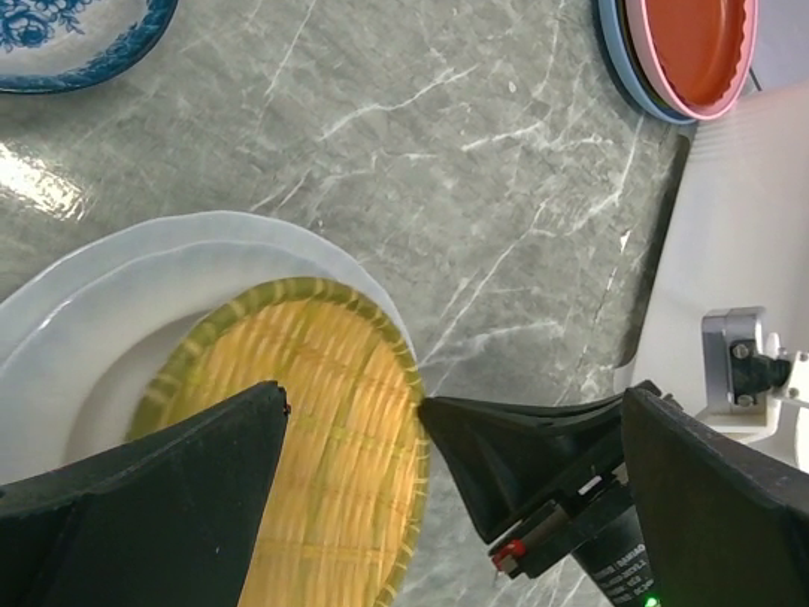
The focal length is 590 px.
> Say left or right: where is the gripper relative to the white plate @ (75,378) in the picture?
Right.
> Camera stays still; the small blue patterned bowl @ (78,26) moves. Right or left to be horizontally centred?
Right.
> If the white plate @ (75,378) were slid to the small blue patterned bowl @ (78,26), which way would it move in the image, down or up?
Up.
